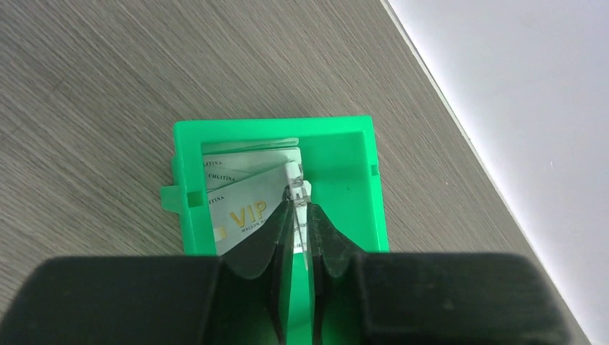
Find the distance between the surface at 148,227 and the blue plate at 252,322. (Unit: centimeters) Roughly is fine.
no blue plate in view

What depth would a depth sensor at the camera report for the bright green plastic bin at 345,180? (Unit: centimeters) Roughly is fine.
22 centimeters

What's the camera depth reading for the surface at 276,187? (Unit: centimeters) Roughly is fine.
23 centimeters

